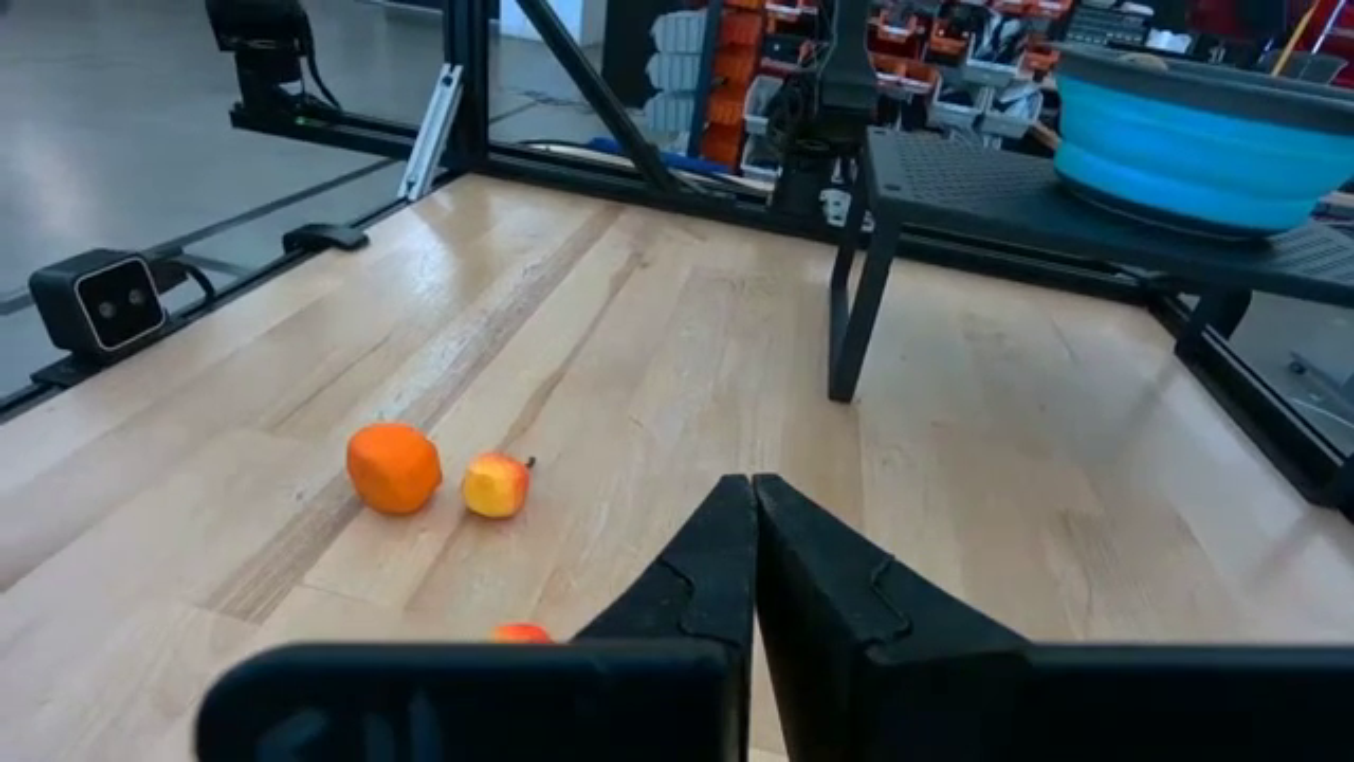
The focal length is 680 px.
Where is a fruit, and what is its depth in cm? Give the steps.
Location: (392, 454)
Endpoints: (348, 468), (441, 468)
Size in pixels = 441 - 348 = 93 px
True size ≈ 4.0 cm
Distance from the camera = focal length * true size / size in pixels = 680 * 4.0 / 93 = 29.2 cm
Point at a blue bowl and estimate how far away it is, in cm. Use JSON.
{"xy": [1206, 147], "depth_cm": 36.4}
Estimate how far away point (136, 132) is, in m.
3.147
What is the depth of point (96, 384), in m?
0.364
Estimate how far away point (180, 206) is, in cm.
257.1
